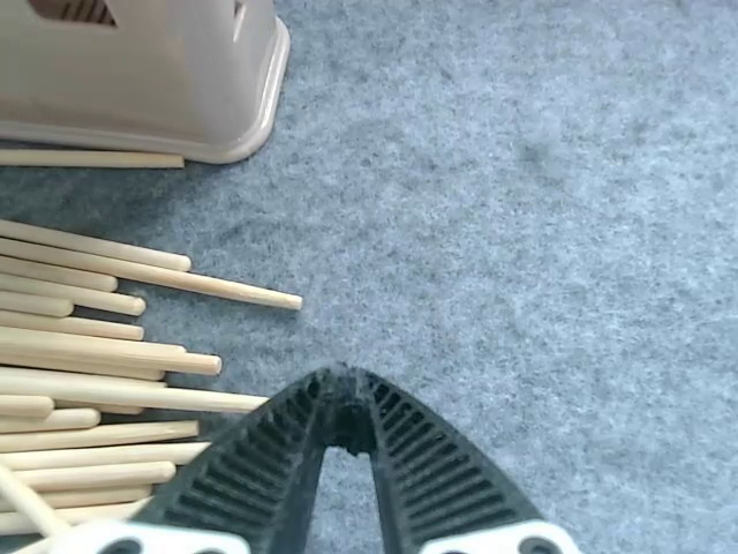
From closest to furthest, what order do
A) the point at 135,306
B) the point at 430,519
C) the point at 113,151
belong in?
the point at 430,519, the point at 135,306, the point at 113,151

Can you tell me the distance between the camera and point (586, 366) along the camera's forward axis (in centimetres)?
16.4

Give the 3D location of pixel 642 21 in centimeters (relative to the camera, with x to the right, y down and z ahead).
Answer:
(11.0, -10.8, 22.0)

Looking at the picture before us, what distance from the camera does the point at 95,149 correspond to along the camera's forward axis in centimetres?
18.6

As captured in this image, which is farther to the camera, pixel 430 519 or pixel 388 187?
pixel 388 187

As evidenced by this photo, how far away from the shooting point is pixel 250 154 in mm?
188

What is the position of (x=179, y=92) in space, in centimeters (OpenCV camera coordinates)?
(-6.1, -5.5, 15.7)

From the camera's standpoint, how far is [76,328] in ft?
0.520

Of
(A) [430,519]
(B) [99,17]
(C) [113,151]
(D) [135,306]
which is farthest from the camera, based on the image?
(C) [113,151]

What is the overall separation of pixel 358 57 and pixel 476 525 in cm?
18.0

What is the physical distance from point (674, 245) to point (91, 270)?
7.63 inches

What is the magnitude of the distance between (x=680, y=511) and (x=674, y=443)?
0.062 ft

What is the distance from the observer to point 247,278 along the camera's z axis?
6.72 inches

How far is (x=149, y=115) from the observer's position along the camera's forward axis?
0.557 ft

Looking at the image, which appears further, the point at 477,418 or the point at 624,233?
the point at 624,233

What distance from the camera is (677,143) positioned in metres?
0.197

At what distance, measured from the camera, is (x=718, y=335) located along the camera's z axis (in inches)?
6.65

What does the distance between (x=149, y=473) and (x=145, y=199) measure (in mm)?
91

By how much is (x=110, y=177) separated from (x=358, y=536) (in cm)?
14.4

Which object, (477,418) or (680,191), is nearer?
(477,418)

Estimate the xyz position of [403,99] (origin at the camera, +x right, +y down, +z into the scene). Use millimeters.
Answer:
(8, -68, 200)

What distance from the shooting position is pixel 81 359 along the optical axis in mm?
154

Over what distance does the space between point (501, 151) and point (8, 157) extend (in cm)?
17.4
